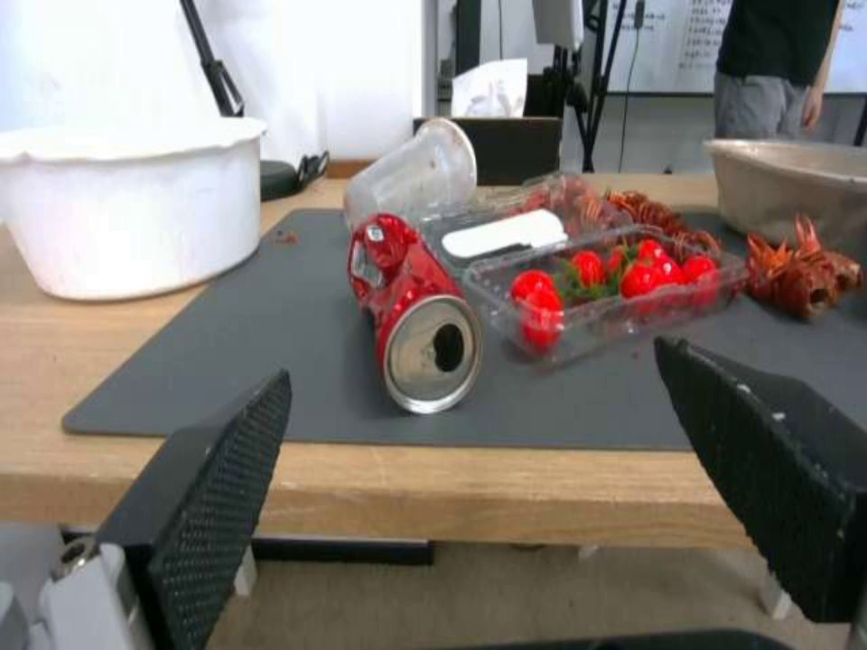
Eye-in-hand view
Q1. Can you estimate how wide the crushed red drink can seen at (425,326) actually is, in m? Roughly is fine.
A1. 0.05 meters.

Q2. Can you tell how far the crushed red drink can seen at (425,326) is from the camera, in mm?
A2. 223 millimeters.

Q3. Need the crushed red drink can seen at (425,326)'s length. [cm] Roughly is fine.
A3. 13 centimeters.

